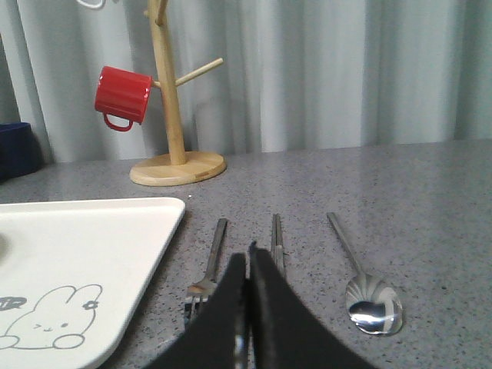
Using screen coordinates where y increases downward, is the dy needed to move a cursor from the fork at x=198, y=291 to the spoon handle at x=332, y=217 positive or negative? Answer: negative
If you packed items into a bag while scanning the picture left to right, would the fork at x=198, y=291 go in after the spoon handle at x=332, y=217? Answer: no
If someone who confuses left with right were asked to point at the object on the left here, which would they point at, the spoon handle at x=332, y=217 or the fork at x=198, y=291? Answer: the spoon handle
